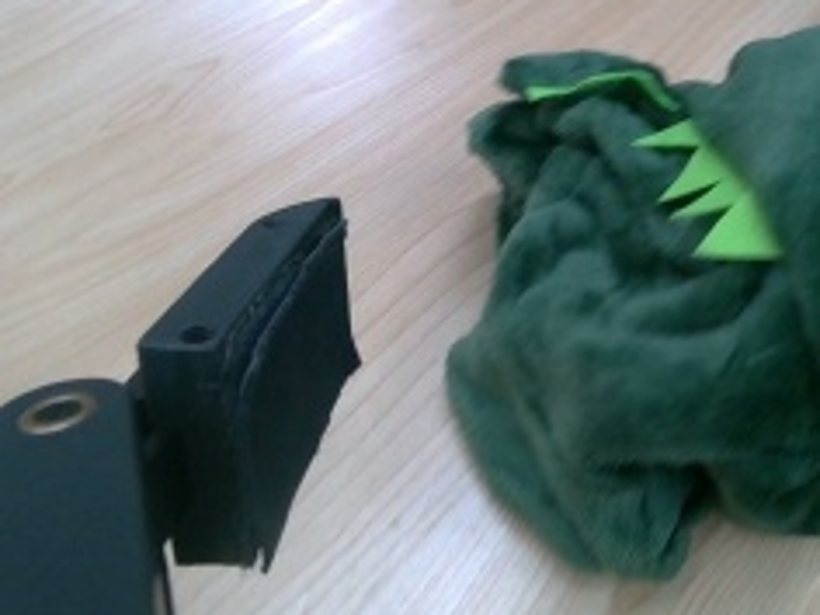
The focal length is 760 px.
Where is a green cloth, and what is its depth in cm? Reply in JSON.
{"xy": [654, 408], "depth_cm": 16.8}
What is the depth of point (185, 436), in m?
0.069
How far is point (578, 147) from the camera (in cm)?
22.5
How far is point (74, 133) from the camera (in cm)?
32.1
